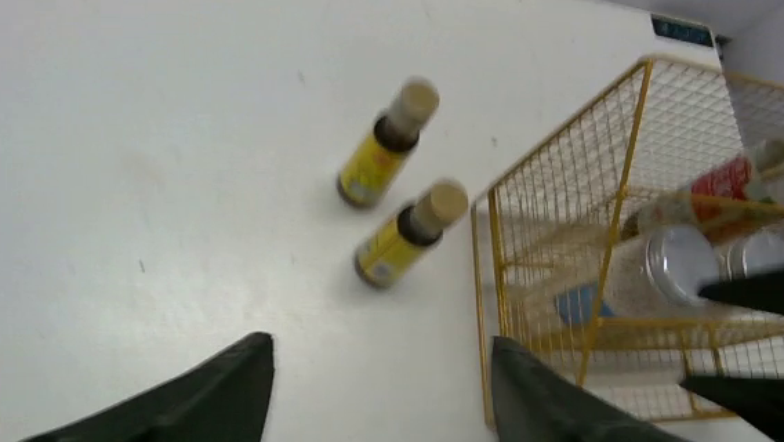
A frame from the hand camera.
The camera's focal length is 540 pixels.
Identify whether the small yellow-labelled bottle at pixel column 365, row 178 is left or right of the gripper in the image.
Options: left | right
left
Tell me how far into the scene the small yellow-labelled bottle at pixel column 365, row 178 sits, measured from the camera.
Options: 928 millimeters | 446 millimeters
446 millimeters
